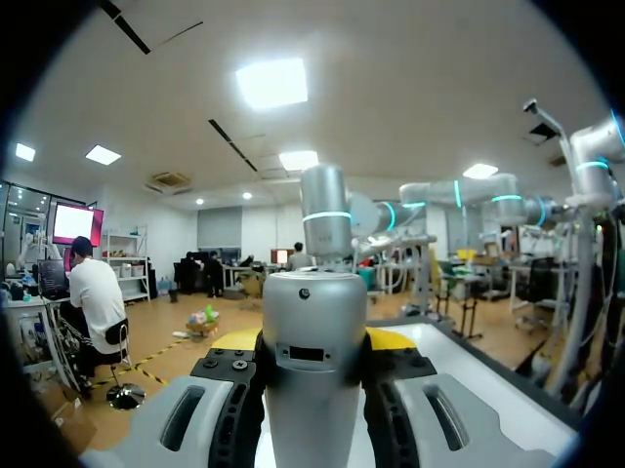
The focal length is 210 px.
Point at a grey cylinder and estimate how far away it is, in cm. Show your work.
Pixel: (324, 195)
Endpoints: (322, 164), (329, 258)
Size in pixels = sqrt((329 - 322)**2 + (258 - 164)**2) = 94 px
Actual size ~ 19.0 cm
Distance from the camera = focal length * actual size / size in pixels = 210 * 19.0 / 94 = 42.4 cm
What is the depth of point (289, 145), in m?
2.80
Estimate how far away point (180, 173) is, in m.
3.10
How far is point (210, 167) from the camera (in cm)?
313.7
